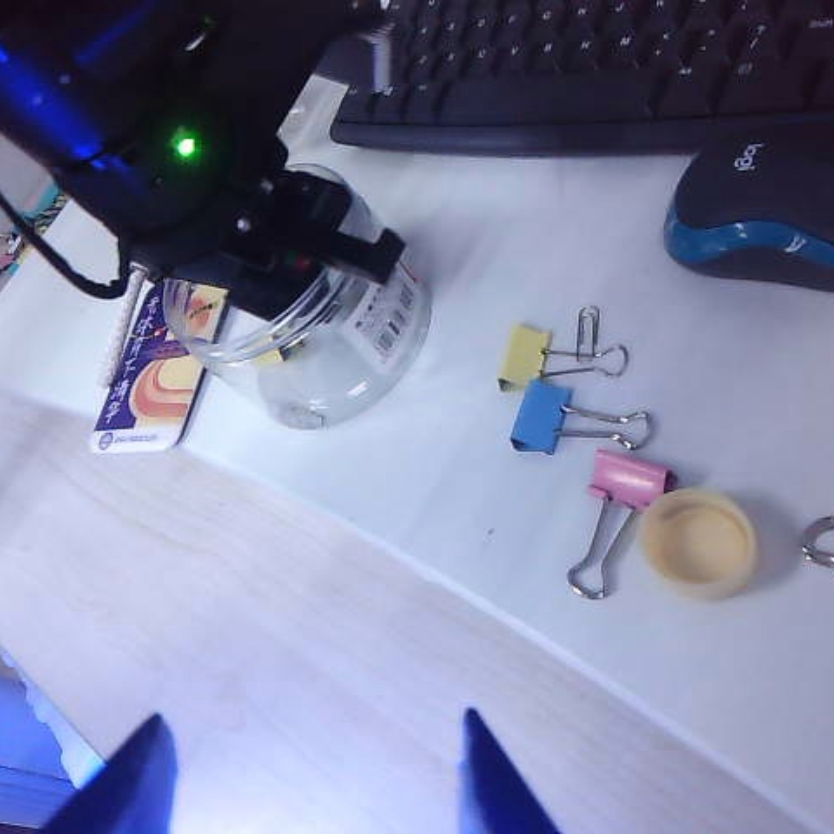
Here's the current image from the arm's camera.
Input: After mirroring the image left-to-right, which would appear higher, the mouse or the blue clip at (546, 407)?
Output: The mouse
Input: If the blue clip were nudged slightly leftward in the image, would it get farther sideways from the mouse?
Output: Yes
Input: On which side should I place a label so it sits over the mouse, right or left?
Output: Right
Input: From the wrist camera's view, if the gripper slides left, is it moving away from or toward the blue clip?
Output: Away from
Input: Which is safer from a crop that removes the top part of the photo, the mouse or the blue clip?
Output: The blue clip
